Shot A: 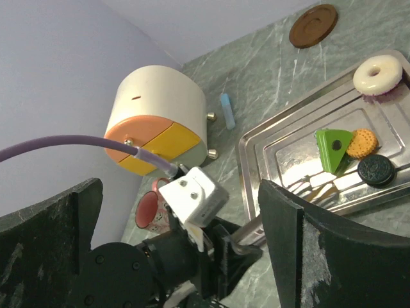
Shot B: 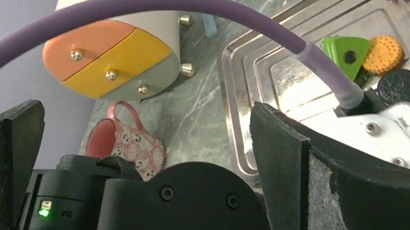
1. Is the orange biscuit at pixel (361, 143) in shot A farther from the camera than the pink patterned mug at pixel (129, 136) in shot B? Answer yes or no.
No.
